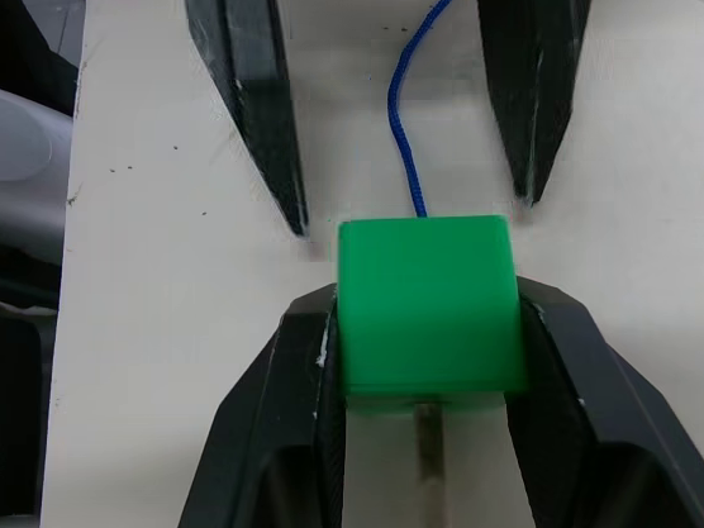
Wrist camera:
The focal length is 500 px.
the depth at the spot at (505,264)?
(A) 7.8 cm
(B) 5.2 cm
(A) 7.8 cm
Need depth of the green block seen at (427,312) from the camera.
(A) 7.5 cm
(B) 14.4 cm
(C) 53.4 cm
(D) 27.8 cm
(A) 7.5 cm
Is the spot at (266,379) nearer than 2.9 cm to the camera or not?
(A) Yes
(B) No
(B) No
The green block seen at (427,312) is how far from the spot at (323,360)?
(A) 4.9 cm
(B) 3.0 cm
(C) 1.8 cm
(C) 1.8 cm
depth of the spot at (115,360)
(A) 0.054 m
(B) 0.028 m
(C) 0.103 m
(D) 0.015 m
(C) 0.103 m
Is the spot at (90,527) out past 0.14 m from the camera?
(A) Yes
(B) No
(B) No
